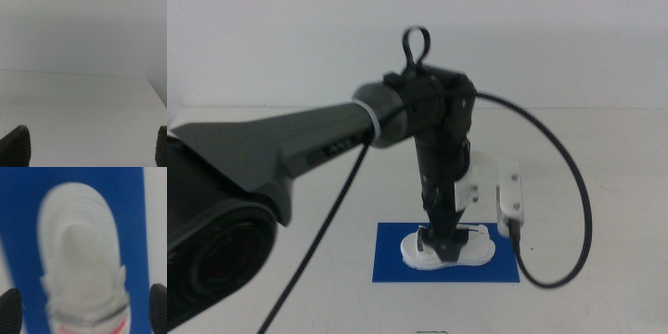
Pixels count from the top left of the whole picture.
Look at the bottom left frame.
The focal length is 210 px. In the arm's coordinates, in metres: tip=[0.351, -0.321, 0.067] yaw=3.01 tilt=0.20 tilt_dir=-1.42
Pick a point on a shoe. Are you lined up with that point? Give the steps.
Shoe: at (80, 260)
Spot straight below the gripper: (89, 279)
Gap right in the picture ≈ -0.007 m
Gap up in the picture ≈ 0.015 m
Picture right, in the arm's axes = (cos(yaw), sin(yaw)) = (cos(3.01), sin(3.01)) = (-0.991, 0.131)
Picture up, in the arm's axes = (-sin(yaw), cos(yaw)) = (-0.131, -0.991)
Move = gap right × picture right + gap up × picture up = -0.007 × (-0.991, 0.131) + 0.015 × (-0.131, -0.991) = (0.005, -0.016) m
Target = tip + move = (0.351, -0.321) + (0.005, -0.016) = (0.356, -0.337) m
Length of the move = √(0.005² + (-0.016)²) = 0.017 m
Lined up (within 0.02 m)? 0.017 < 0.02, so yes
